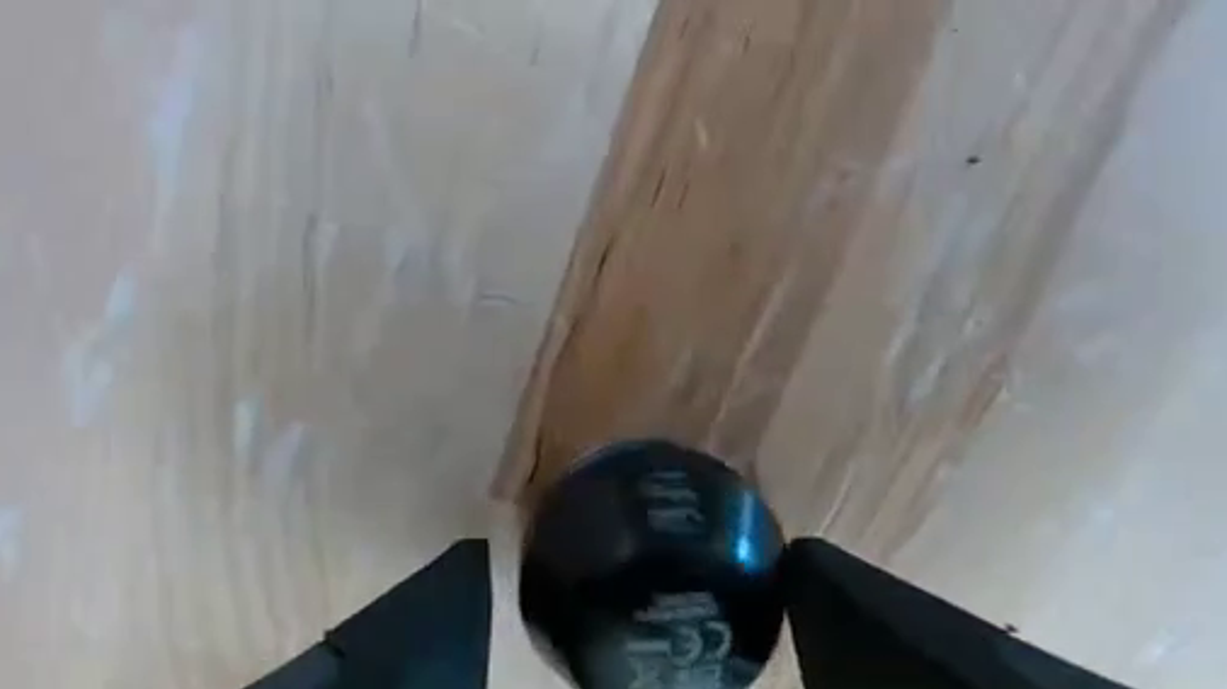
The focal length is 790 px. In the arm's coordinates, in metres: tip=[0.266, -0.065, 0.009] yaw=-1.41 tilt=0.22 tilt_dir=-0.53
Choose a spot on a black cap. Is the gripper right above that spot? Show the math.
Black cap: pixel (653, 583)
Spot straight below the gripper: (647, 579)
Gap right in the image ≈ -0.003 m
Gap up in the image ≈ 0.006 m
Image right, in the arm's axes = (cos(yaw), sin(yaw)) = (cos(-1.41), sin(-1.41)) = (0.160, -0.987)
Image up, in the arm's axes = (-sin(yaw), cos(yaw)) = (0.987, 0.160)
Move = gap right × image right + gap up × image up = -0.003 × (0.160, -0.987) + 0.006 × (0.987, 0.160) = (0.005, 0.004) m
New position = tip + move = (0.266, -0.065) + (0.005, 0.004) = (0.271, -0.061) m
Length of the move = √(0.005² + 0.004²) = 0.006 m
Lined up (within 0.02 m)? 0.006 < 0.02, so yes
